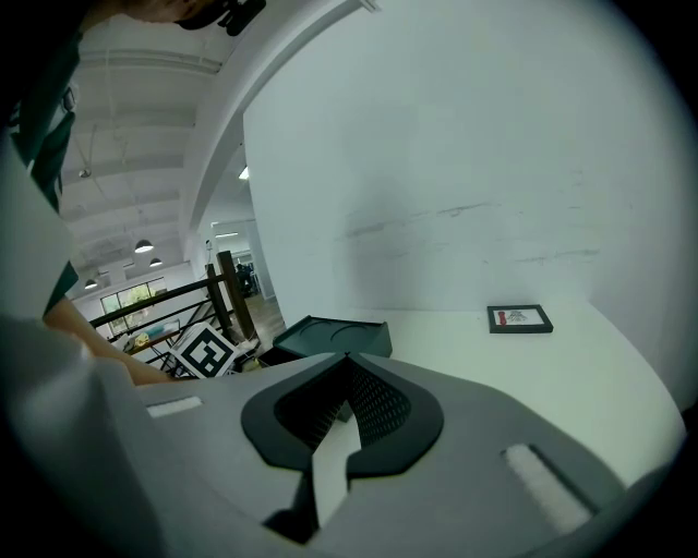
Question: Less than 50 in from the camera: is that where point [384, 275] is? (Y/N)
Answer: Y

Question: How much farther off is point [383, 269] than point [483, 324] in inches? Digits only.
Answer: 7.7

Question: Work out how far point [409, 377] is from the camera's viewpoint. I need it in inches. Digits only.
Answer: 2.9

